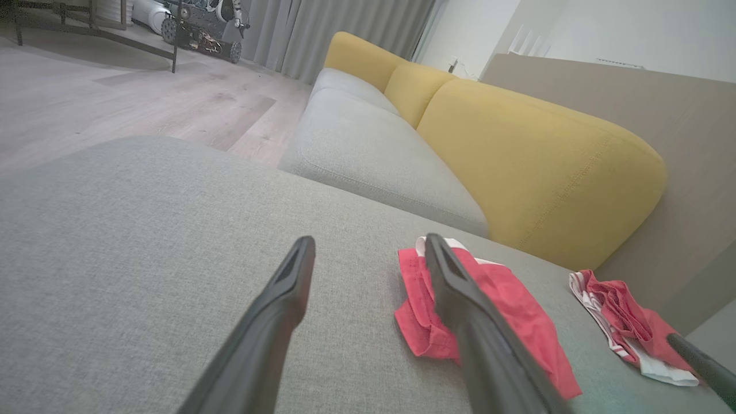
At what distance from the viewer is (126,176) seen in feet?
0.959

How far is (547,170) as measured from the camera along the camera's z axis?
695 mm

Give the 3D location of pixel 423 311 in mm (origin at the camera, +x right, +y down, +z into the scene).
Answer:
(47, 79, 240)

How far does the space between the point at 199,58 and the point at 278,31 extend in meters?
1.127

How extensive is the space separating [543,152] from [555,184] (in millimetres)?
105

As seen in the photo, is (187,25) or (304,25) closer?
(187,25)

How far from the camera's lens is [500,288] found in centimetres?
28.9

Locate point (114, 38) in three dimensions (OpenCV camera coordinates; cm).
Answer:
(-156.0, -111.5, 162.8)

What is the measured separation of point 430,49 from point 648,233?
9.151 feet

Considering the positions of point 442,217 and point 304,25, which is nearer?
point 442,217

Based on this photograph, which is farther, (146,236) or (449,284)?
(146,236)

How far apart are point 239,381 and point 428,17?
3.997 meters

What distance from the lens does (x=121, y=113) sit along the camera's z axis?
111.0 cm

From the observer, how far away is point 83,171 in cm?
27.9

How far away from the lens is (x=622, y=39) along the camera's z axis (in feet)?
3.897

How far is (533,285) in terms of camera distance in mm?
420

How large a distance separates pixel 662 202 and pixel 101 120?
1831mm

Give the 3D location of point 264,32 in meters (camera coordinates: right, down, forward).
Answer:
(-1.168, -2.111, 3.101)

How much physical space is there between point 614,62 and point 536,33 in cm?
59.0

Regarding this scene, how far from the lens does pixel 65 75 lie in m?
1.183

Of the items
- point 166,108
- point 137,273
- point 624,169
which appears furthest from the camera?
point 166,108

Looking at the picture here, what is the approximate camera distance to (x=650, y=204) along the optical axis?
66.9 cm

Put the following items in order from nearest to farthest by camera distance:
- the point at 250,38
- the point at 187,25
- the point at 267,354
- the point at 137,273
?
the point at 267,354 < the point at 137,273 < the point at 187,25 < the point at 250,38
